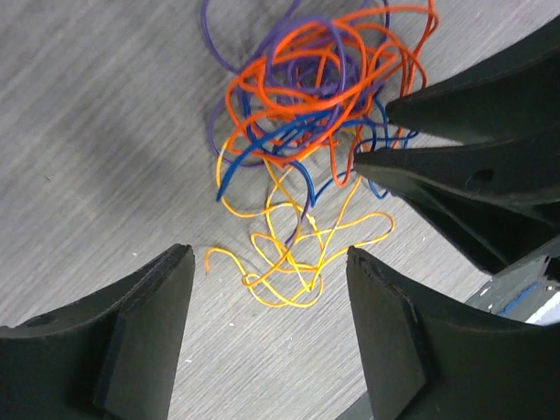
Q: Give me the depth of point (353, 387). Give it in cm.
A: Around 30.8 cm
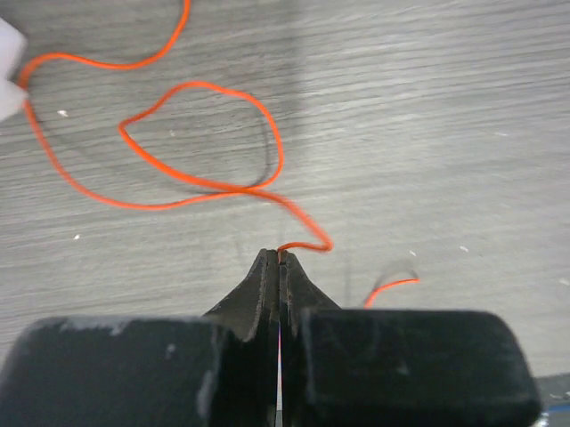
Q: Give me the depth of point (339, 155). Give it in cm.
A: Around 18.3 cm
